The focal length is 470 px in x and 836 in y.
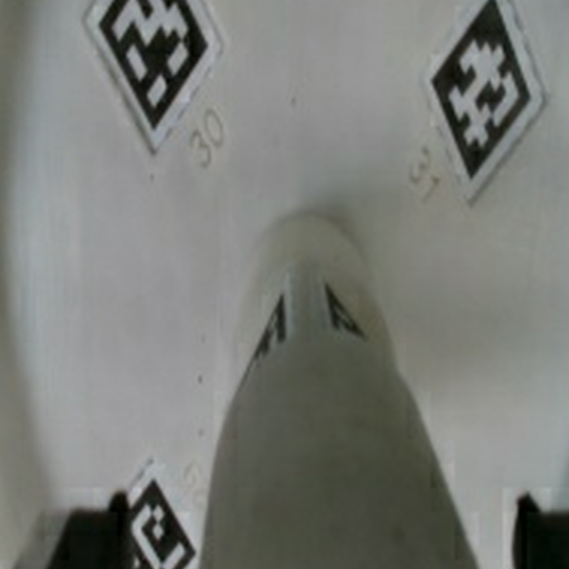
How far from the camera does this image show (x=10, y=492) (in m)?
0.137

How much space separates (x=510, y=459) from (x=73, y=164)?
13.8cm

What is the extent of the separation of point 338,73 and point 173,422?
0.075 meters

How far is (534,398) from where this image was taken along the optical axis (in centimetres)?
14.6

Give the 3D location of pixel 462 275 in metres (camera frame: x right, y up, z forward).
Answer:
(0.052, 0.001, 0.138)

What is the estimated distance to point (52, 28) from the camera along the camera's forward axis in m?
0.122

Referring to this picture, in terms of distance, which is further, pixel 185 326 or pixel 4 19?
pixel 185 326

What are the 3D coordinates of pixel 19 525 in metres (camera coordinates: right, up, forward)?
(-0.076, -0.039, 0.138)

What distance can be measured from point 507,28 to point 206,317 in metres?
0.093

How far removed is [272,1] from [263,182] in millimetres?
27

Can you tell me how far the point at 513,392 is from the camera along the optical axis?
0.477ft

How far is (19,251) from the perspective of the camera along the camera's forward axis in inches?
5.18

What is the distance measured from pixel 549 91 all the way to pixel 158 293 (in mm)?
113

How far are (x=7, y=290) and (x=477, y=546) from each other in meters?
0.149

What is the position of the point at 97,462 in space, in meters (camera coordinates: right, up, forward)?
(-0.056, -0.030, 0.143)

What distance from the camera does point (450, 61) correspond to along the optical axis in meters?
0.128

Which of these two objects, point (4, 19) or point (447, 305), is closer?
point (4, 19)

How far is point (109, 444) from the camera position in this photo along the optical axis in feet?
0.468

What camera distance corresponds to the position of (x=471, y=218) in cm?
13.5

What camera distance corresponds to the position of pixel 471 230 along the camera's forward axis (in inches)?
5.36
